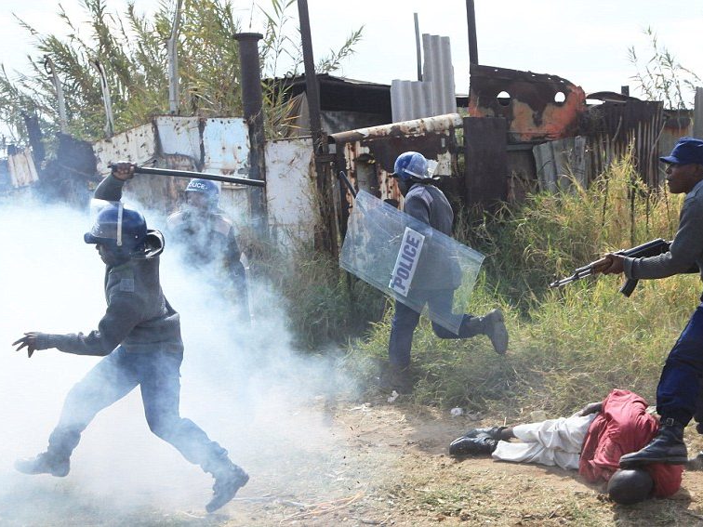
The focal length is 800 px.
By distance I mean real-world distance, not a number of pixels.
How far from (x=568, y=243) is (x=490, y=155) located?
130 cm

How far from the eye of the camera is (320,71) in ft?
43.4

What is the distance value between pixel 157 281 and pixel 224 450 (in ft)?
3.27

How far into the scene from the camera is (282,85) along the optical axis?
11.0 m

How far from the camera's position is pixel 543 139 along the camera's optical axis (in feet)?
29.9

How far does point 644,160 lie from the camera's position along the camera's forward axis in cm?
914

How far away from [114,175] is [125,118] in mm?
6970

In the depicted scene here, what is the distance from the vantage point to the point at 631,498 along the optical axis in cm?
403

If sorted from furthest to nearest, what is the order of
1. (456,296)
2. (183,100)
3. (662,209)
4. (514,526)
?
(183,100) > (662,209) > (456,296) > (514,526)

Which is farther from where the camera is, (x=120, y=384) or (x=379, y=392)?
(x=379, y=392)

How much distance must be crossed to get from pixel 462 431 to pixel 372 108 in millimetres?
8802

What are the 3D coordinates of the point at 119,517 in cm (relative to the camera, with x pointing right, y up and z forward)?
(-126, -138, 436)

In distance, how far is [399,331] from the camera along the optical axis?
6518mm

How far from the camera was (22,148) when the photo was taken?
14.0m

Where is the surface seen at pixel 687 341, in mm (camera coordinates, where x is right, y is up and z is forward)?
(1756, -408, 4228)

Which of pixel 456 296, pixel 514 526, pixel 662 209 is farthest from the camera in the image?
pixel 662 209

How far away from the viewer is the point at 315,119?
27.9 ft

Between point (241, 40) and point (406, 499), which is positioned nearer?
point (406, 499)

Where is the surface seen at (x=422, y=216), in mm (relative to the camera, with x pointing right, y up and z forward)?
(564, 376, 6387)

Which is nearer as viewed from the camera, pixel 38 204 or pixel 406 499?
pixel 406 499

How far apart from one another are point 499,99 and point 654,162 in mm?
1882

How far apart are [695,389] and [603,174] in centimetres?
504

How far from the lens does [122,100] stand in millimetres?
13432
